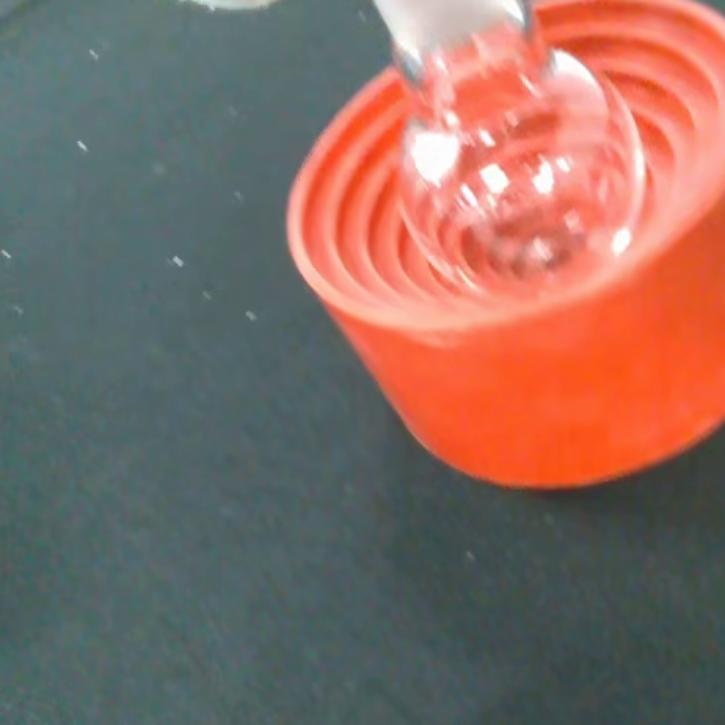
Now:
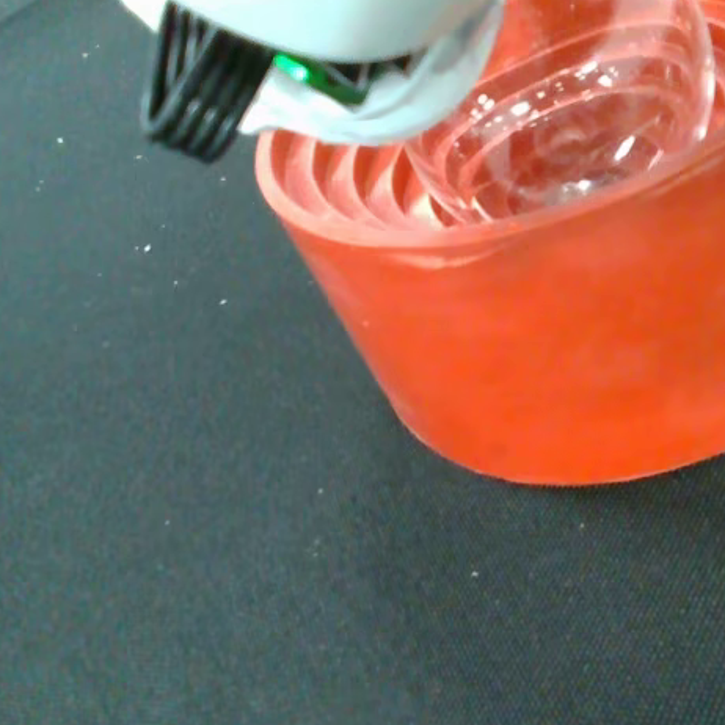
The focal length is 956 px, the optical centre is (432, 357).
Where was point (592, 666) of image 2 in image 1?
[556, 624]
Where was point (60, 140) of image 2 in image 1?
[82, 145]
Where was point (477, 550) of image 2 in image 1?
[471, 536]
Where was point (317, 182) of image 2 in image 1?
[339, 256]
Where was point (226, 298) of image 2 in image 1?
[253, 310]
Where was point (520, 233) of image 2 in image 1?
[497, 327]
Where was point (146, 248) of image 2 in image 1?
[177, 261]
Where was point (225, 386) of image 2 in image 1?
[260, 394]
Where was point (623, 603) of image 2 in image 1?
[579, 578]
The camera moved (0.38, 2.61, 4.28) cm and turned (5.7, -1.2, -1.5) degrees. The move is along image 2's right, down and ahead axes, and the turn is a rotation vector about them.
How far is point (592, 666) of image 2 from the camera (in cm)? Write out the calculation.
Same point in image 1: (556, 624)
Lens distortion: small
Corrected for the turn = (556, 624) rotated by (-5.7, 1.2, 1.5) degrees = (572, 734)
Shift in y = 734 - 666 = 68 px
Pixels from centre = 734 - 357 = 377 px
Depth = (focal length * move down - pixels from centre * move ahead) / shift = (956 * 2.61 - 377 * 4.28) / 68 = (2495.16 - 1613.56) / 68 = 881.6 / 68 = 13.0 cm
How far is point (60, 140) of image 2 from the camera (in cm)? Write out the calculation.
Same point in image 1: (82, 145)
Lens distortion: small
Corrected for the turn = (82, 145) rotated by (-5.7, 1.2, 1.5) degrees = (115, 236)
Shift in y = 236 - 140 = 96 px
Pixels from centre = 236 - 357 = -121 px
Depth = (focal length * move down - pixels from centre * move ahead) / shift = (956 * 2.61 - (-121) * 4.28) / 96 = (2495.16 - (-517.88)) / 96 = 3013.04 / 96 = 31.4 cm
